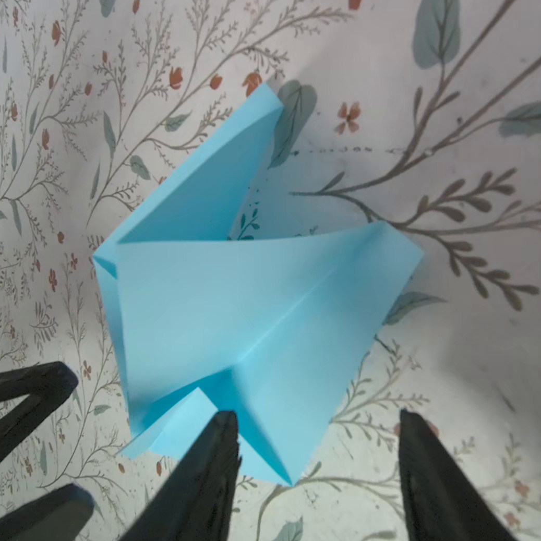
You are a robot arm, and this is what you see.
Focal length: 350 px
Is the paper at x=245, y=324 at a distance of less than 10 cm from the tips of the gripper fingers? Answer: yes
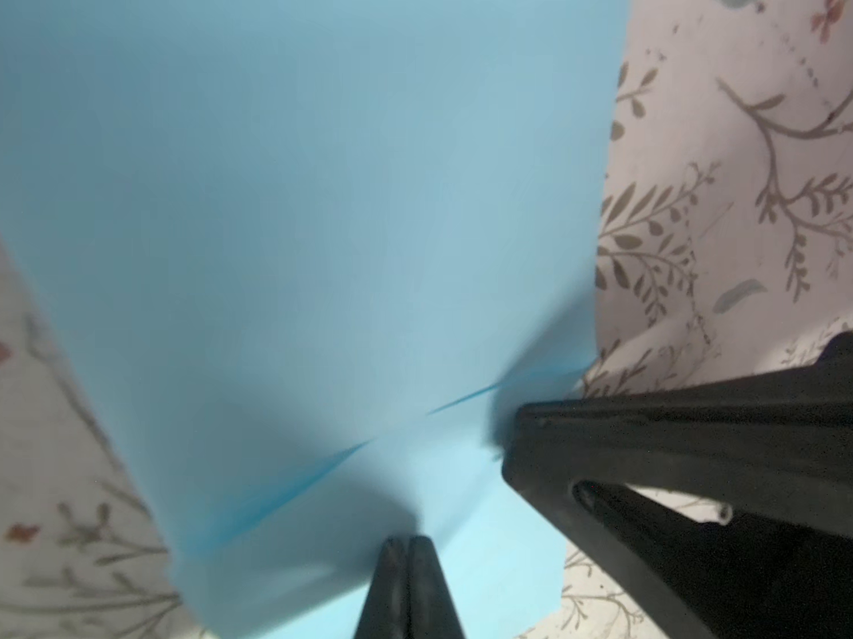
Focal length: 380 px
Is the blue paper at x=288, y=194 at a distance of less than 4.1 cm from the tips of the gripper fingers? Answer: no
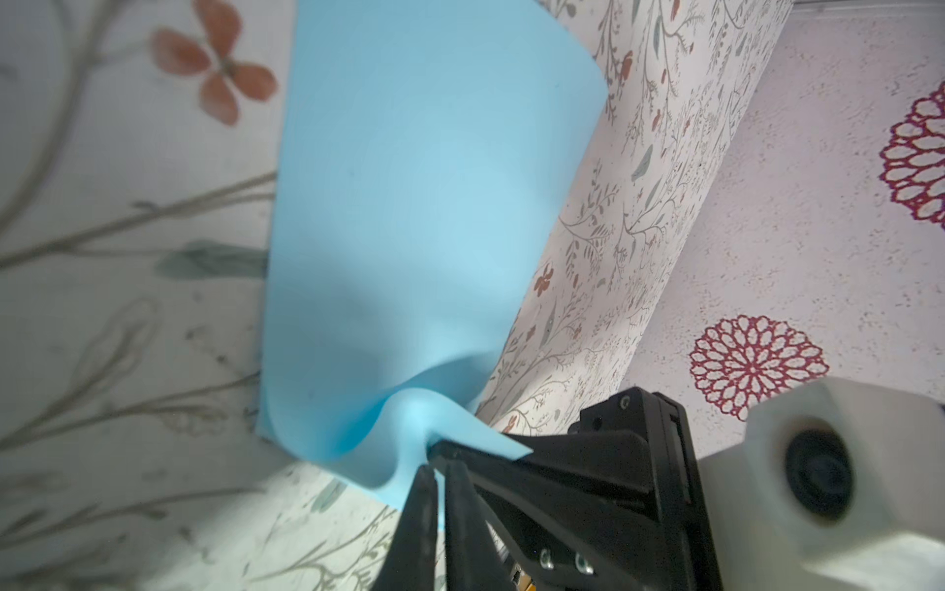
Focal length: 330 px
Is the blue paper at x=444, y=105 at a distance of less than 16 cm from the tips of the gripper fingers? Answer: yes
